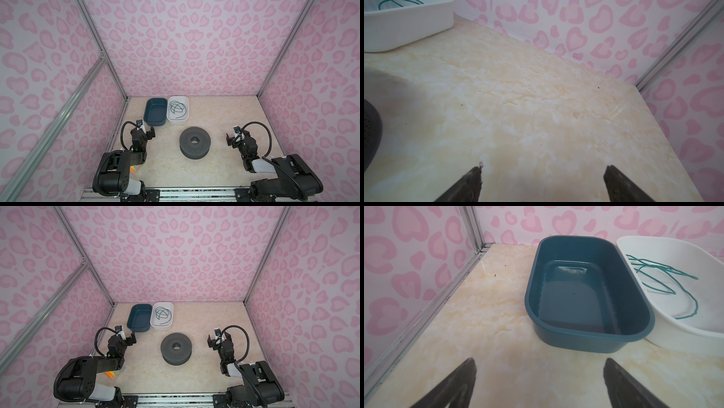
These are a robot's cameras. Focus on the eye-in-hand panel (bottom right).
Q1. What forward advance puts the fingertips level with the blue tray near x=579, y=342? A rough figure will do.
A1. 2 in

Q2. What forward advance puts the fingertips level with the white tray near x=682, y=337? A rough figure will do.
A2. 2 in

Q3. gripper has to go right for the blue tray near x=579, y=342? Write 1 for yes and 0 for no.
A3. 1

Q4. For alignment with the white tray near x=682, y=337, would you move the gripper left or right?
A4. right

